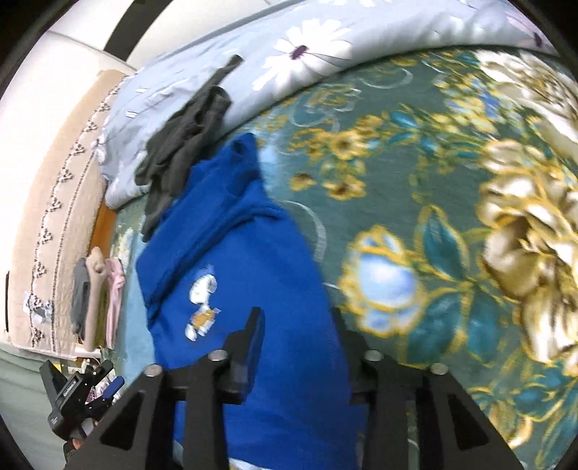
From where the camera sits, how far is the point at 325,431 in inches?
5.69

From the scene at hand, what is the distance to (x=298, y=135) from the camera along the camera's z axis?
266 mm

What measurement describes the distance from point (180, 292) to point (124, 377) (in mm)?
524

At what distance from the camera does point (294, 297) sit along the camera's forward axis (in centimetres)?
20.3

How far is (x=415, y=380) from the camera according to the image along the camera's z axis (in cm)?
6.2

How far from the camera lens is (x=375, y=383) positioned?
0.063m

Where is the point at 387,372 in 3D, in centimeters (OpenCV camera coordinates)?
(3.2, 4.1, 6.4)

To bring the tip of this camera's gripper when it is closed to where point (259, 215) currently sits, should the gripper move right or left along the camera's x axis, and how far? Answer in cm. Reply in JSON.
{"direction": "left", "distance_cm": 4.0}

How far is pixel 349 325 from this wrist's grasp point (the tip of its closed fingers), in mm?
70

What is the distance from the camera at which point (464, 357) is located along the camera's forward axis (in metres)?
0.114

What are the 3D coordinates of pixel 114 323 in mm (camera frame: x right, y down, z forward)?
(-619, 242, 560)

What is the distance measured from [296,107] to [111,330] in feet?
2.785

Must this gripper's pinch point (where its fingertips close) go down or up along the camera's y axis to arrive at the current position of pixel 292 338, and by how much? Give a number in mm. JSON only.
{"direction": "down", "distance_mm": 40}

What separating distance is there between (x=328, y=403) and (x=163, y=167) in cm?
49.2

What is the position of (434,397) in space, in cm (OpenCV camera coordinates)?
(4.6, 4.7, 5.0)

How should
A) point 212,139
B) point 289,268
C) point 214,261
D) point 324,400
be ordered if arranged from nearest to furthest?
point 324,400, point 289,268, point 214,261, point 212,139

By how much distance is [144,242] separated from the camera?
48.8 cm

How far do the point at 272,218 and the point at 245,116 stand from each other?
0.240m

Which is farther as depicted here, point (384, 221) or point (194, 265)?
point (194, 265)

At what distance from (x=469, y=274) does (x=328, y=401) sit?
0.494ft

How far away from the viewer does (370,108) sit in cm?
21.2

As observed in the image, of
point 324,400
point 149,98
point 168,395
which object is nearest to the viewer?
point 168,395

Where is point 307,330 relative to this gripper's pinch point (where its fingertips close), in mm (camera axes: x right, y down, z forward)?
(11, 31, 56)

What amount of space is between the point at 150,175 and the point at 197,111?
0.198 meters

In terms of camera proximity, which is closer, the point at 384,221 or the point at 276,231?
the point at 384,221

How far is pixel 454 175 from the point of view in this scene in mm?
147

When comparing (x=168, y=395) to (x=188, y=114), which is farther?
(x=188, y=114)
